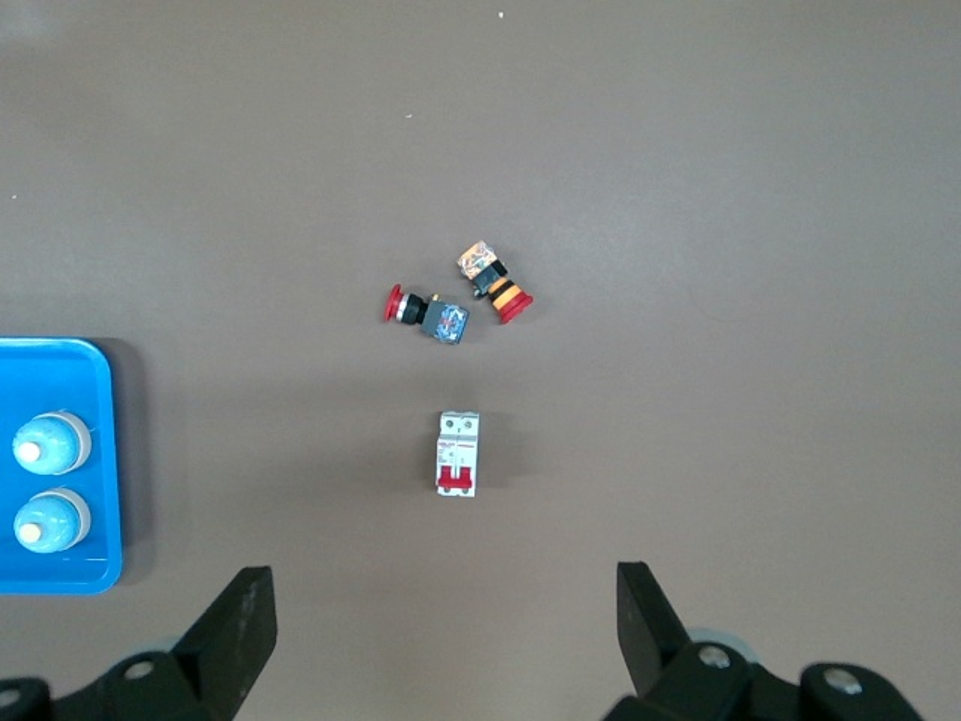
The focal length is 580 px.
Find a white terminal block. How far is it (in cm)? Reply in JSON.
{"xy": [455, 476], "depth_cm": 52.9}
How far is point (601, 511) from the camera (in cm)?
59.6
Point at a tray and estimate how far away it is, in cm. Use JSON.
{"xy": [48, 374], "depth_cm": 59.1}
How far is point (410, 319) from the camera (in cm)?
55.5
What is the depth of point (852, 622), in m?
0.601
